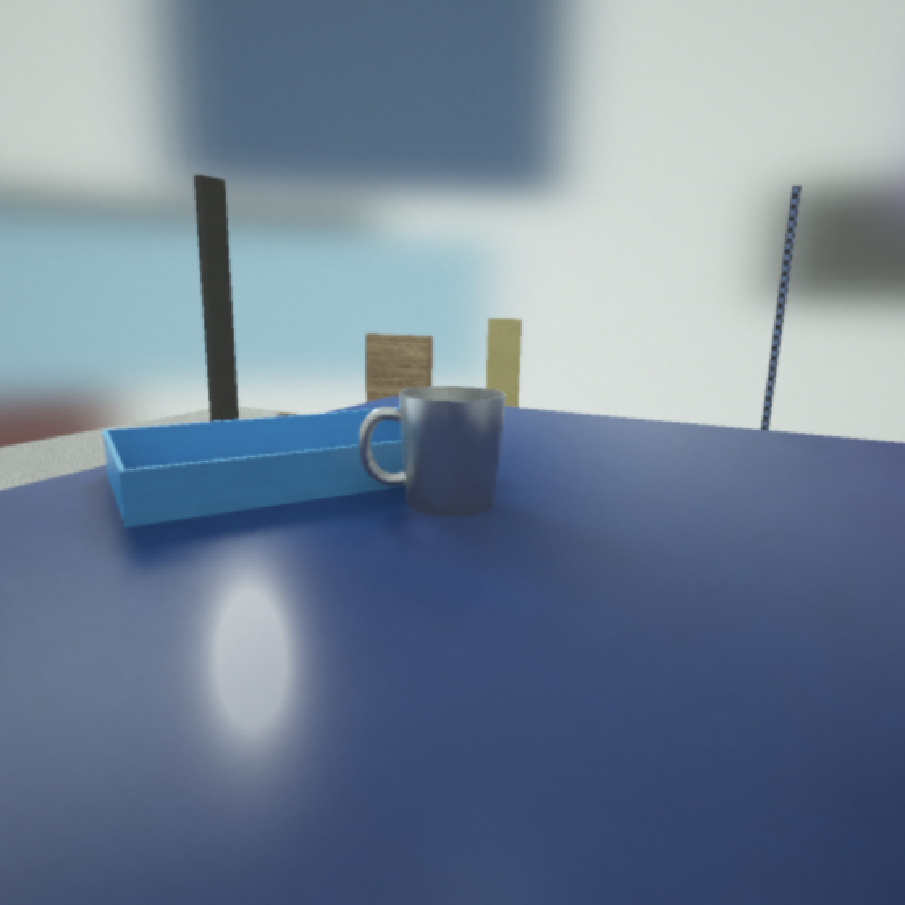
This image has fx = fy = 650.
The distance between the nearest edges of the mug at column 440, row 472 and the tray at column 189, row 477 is 21 mm.
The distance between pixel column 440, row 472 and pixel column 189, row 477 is 186 mm.
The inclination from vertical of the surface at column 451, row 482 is 5°.
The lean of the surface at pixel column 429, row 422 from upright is 3°.
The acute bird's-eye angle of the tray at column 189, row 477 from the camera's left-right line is 31°.
